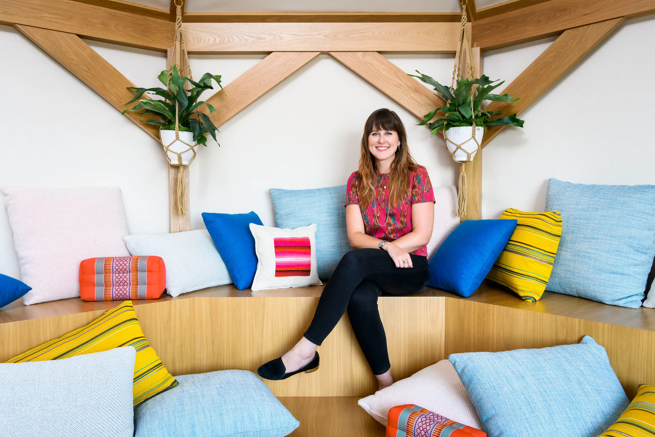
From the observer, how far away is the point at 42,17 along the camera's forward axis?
2381 millimetres

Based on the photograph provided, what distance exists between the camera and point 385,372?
6.63 ft

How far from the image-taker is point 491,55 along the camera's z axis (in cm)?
291

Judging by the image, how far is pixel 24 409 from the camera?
4.15 feet

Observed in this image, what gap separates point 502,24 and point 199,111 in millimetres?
1959

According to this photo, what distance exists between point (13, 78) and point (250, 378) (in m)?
2.05

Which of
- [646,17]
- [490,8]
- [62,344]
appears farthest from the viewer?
[490,8]

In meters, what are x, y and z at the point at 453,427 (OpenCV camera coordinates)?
(0.42, 0.69, 1.46)

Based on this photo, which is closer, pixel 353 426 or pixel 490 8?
pixel 353 426

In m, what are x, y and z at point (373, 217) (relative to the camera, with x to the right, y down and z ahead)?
(0.25, 0.00, 2.39)

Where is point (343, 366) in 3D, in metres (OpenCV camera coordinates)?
(0.08, 0.73, 2.18)

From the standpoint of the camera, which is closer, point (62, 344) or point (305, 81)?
point (62, 344)

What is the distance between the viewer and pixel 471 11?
281 centimetres

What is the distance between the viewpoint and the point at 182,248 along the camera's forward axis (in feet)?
7.92

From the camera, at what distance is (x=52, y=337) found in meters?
1.82

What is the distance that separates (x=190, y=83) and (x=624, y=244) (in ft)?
8.16

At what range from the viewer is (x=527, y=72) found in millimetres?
2616

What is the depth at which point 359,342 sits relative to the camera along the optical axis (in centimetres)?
205

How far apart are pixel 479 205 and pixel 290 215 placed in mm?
1225

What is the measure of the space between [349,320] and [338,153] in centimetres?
128

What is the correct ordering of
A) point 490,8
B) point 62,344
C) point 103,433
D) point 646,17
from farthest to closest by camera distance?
point 490,8 → point 646,17 → point 62,344 → point 103,433

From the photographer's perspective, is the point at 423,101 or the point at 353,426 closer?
the point at 353,426

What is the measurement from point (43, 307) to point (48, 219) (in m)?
0.46
